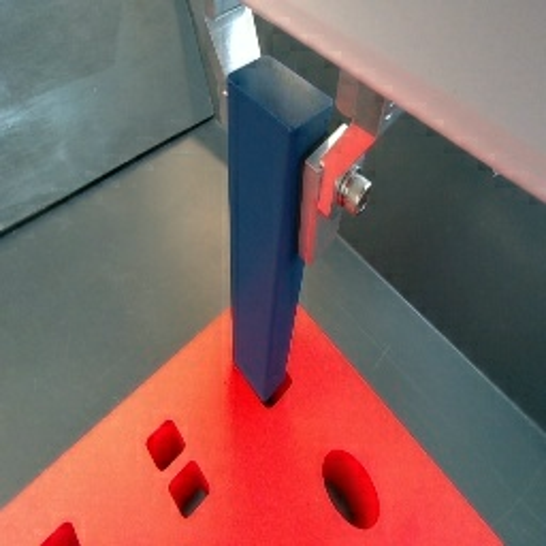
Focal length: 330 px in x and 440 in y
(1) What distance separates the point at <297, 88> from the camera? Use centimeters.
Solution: That's 11.6 cm.
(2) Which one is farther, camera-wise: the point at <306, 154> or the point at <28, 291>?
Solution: I'd go with the point at <28, 291>.
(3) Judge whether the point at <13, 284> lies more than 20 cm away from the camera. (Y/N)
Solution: Y.
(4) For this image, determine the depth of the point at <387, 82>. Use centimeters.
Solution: Roughly 7.1 cm from the viewpoint.
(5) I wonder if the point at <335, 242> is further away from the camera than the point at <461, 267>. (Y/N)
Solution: Y.
